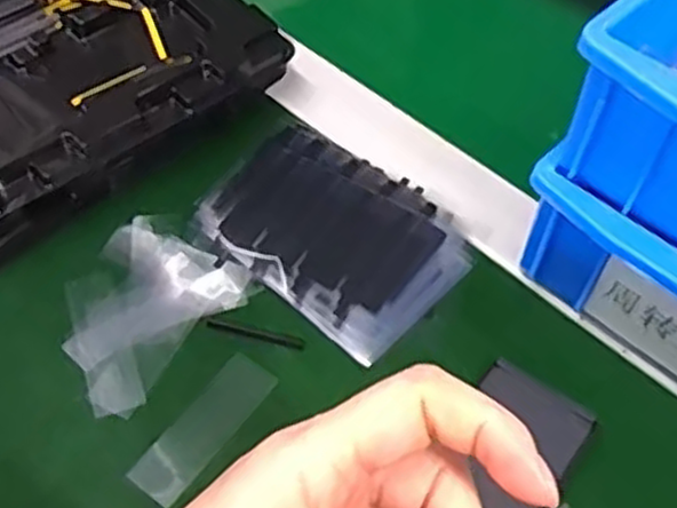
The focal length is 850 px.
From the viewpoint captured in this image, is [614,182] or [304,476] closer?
[304,476]

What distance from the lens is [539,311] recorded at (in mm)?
373

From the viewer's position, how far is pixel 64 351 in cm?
33.9

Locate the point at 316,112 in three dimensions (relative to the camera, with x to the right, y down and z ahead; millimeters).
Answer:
(-12, -71, 434)

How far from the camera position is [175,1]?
43.1cm

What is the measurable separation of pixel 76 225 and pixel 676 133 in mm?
247

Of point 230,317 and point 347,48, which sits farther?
point 347,48

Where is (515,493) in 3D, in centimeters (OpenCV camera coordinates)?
(4.2, 5.8, 20.9)

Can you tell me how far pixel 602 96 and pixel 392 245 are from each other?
0.115 m

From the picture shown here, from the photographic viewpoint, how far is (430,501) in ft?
0.756

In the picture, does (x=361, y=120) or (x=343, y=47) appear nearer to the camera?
(x=361, y=120)

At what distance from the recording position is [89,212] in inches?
15.04

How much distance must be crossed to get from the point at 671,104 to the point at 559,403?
0.395ft

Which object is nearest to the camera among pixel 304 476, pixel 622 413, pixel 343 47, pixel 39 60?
pixel 304 476

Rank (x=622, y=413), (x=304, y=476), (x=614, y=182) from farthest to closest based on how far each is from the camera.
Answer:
(x=622, y=413) → (x=614, y=182) → (x=304, y=476)

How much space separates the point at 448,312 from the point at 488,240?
41 mm

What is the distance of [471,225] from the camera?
390 millimetres

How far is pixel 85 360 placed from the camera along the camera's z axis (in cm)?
33.9

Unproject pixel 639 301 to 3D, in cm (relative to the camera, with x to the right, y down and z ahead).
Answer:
(11.3, 1.8, 33.6)

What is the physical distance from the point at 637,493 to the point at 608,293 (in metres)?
0.076

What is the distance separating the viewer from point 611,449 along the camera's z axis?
33.7cm

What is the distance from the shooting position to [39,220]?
0.368 meters
